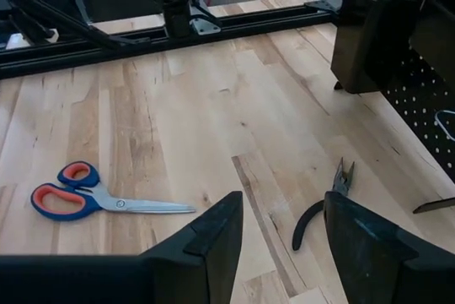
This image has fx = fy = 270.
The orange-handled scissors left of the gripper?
yes

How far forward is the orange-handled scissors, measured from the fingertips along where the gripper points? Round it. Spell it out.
eight inches

